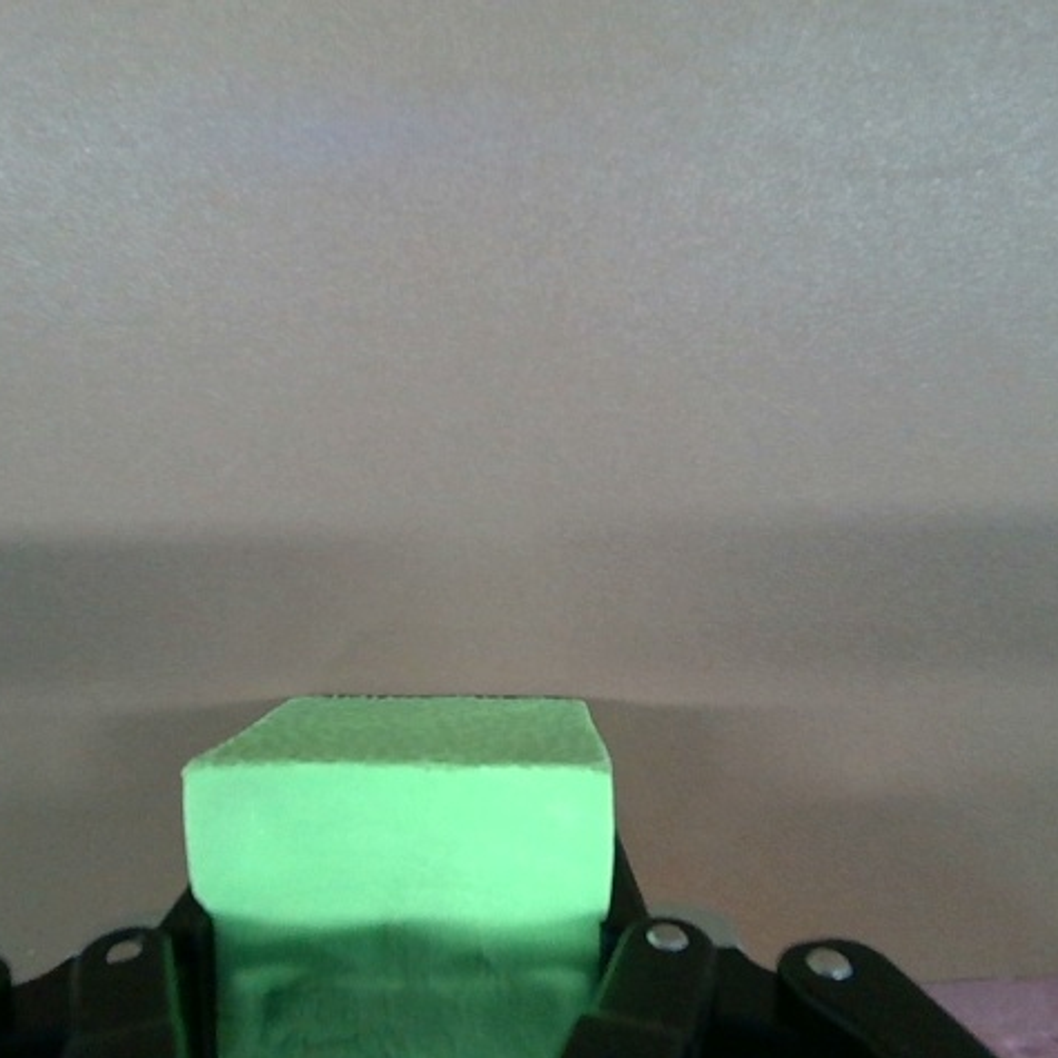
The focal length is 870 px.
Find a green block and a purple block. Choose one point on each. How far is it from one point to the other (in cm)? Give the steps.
Green block: at (402, 856), depth ~ 11.6 cm
Purple block: at (1050, 1023), depth ~ 18.6 cm
Offset in the image plane ~ 14.8 cm
Depth offset = 18.6 - 11.6 = 7.0 cm
Distance = sqrt(offset in the image plane**2 + depth offset**2) = sqrt(14.8**2 + 7.0**2) = 16.4 cm
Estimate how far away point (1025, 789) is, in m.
0.18
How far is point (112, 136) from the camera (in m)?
0.17
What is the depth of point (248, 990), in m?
0.12
